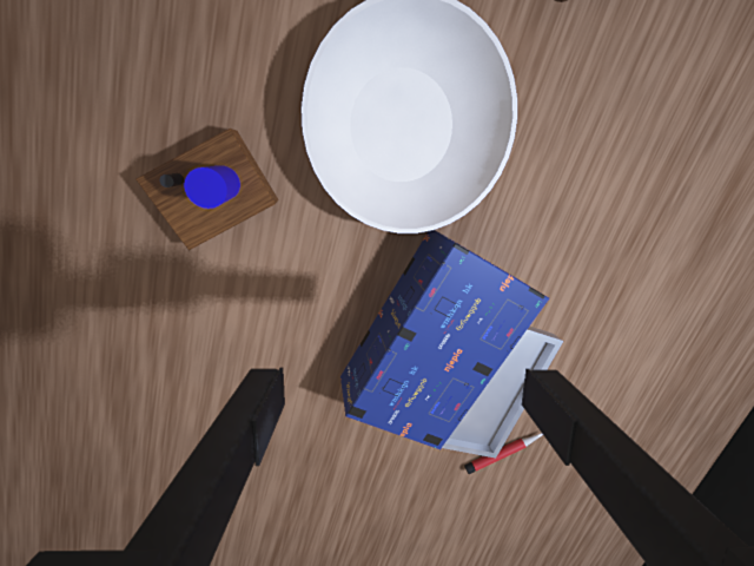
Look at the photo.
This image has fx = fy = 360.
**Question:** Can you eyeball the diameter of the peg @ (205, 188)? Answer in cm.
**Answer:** 2.1 cm

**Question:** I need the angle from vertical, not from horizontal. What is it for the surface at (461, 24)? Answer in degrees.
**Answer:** 28 degrees

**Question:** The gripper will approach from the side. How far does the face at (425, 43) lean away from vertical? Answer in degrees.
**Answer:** 47 degrees

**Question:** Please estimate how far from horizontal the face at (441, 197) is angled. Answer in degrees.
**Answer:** 48 degrees

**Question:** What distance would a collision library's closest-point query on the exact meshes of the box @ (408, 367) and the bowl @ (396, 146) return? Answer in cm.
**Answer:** 0.8 cm

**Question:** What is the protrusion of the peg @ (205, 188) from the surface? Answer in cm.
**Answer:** 3.9 cm

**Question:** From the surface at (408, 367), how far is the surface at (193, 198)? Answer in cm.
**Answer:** 17.7 cm

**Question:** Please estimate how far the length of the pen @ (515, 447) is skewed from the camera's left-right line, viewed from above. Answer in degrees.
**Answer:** 23 degrees

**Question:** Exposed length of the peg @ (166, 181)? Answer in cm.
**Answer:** 1.9 cm

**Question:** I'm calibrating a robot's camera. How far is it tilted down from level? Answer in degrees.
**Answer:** 68 degrees

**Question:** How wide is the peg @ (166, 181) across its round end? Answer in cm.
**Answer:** 0.7 cm

